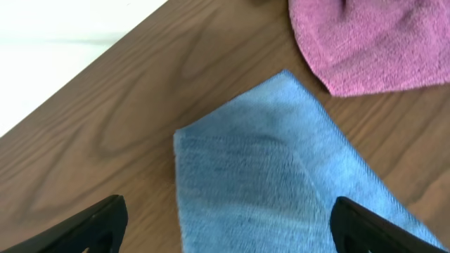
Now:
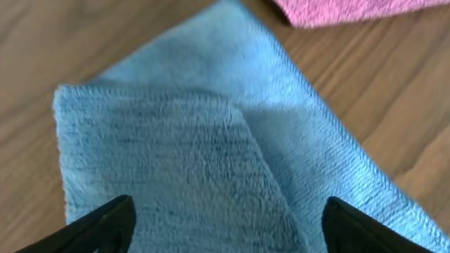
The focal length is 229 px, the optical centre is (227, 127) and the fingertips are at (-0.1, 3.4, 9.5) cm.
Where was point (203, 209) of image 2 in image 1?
[274, 217]
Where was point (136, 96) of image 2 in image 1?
[227, 140]
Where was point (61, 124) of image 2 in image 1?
[179, 156]
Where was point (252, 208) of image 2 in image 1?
[308, 218]
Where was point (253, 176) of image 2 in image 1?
[308, 197]
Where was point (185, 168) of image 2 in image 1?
[262, 189]
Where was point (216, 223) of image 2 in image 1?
[283, 227]
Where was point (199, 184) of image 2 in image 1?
[271, 201]
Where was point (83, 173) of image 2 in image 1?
[193, 189]
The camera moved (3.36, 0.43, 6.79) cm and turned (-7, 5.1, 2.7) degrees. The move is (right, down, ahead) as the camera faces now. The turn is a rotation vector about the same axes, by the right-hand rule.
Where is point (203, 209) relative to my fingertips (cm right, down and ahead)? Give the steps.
Match in image 1: (274, 217)
Lens distortion: small
Without the rotation = (274, 217) rotated by (7, -5.1, -2.7) degrees = (255, 183)
Shift in x = 255 - 203 = 52 px
Pixels from centre = 255 - 227 = 28 px
Depth = (focal length * move right - pixels from centre * move ahead) / shift = (229 * 3.36 - 28 * 6.79) / 52 = (769.44 - 190.12) / 52 = 579.32 / 52 = 11.1 cm
Right of the camera = (x - centre x) * depth / focal length = (203 - 227) * 11.1 / 229 = -1.2 cm
Down from the camera = (y - centre y) * depth / focal length = (209 - 127) * 11.1 / 229 = 4.0 cm
Offset = (right, down, depth) - fingertips = (-1.2, 4.0, 11.1) - (-0.1, 3.4, 9.5) = (-1.1, 0.6, 1.6) cm
Would the fingertips close on that exact spot? maybe
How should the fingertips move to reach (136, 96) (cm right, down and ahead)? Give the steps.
Match in image 1: (227, 140)
Lens distortion: small
Without the rotation = (227, 140) rotated by (7, -5.1, -2.7) degrees = (206, 112)
Shift in x = 206 - 136 = 70 px
Pixels from centre = 206 - 227 = -21 px
Depth = (focal length * move right - pixels from centre * move ahead) / shift = (229 * 3.36 - (-21) * 6.79) / 70 = (769.44 - (-142.59)) / 70 = 912.03 / 70 = 13.0 cm
Right of the camera = (x - centre x) * depth / focal length = (136 - 227) * 13.0 / 229 = -5.2 cm
Down from the camera = (y - centre y) * depth / focal length = (96 - 127) * 13.0 / 229 = -1.8 cm
Offset = (right, down, depth) - fingertips = (-5.2, -1.8, 13.0) - (-0.1, 3.4, 9.5) = (-5.1, -5.2, 3.5) cm
Would the fingertips close on that exact spot? no
